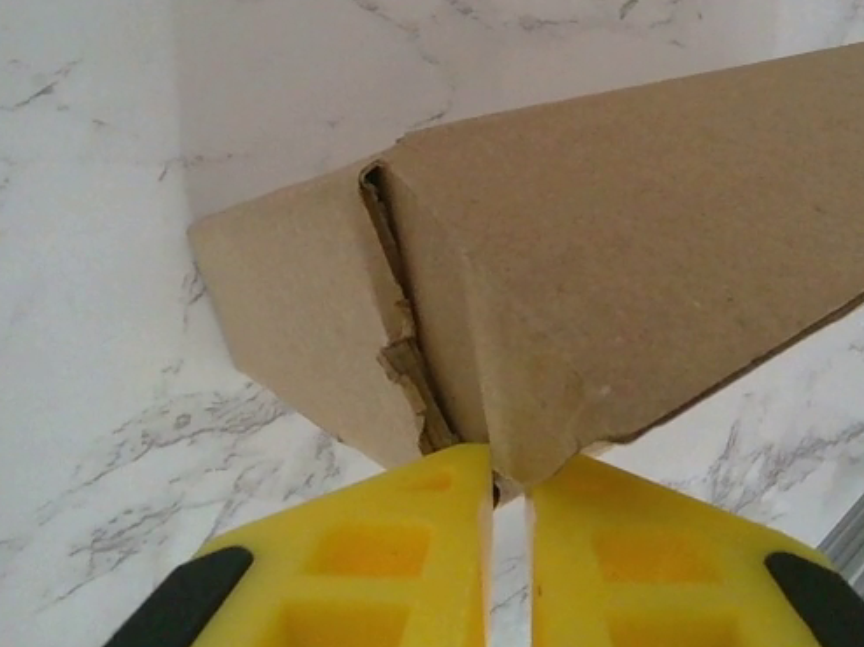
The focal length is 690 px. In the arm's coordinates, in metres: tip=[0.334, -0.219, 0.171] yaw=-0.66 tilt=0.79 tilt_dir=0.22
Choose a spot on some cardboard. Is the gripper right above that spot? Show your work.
Cardboard: pixel (537, 278)
Where the gripper would land: (395, 435)
Error right in the image: about -0.006 m, after correcting for the viewing angle (in raw pixels, the point is right of the landing spot)
Error up in the image: about 0.027 m
Image right, in the arm's axes = (cos(yaw), sin(yaw)) = (cos(-0.66), sin(-0.66)) = (0.790, -0.613)
Image up, in the arm's axes = (-sin(yaw), cos(yaw)) = (0.613, 0.790)
Move = error right * image right + error up * image up = -0.006 * (0.790, -0.613) + 0.027 * (0.613, 0.790) = (0.012, 0.025) m
Target = tip + move = (0.334, -0.219) + (0.012, 0.025) = (0.346, -0.194) m
Length of the move = sqrt(0.012^2 + 0.025^2) = 0.028 m
Lined up (within 0.02 m)? 0.028 >= 0.02, so no
